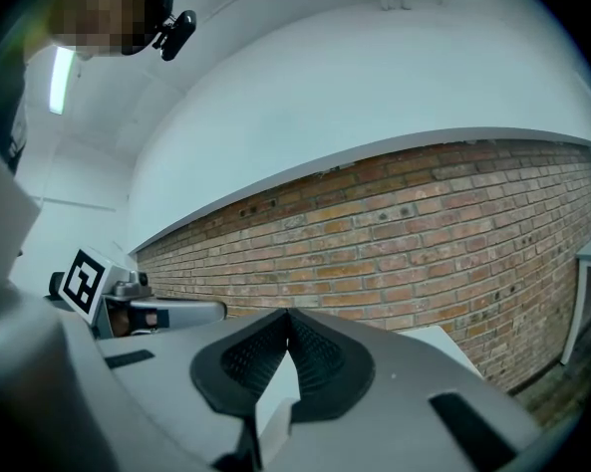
Which is the far one, the point at <211, 113> or the point at <247, 157>?
=> point at <211, 113>
What is the depth value of the point at <179, 253>? (Unit: centimeters) Digits only.
=> 102.4
Distance of the point at <361, 184> from the lens? (Unit: centimeters) Digits only.
=> 55.3
Compute the depth of the point at <287, 175> in camera coordinates. (Unit: centimeters) Digits only.
=> 57.3
Depth of the point at <379, 289> from the viewer? (Unit: centimeters) Digits only.
=> 50.3
How far off is the point at <379, 255> from whoever took this picture? (Unit: centimeters) Digits only.
=> 51.4
distance from the point at <211, 113> to the point at <179, 253>? (Unit: centimeters) Digits only.
=> 108.4
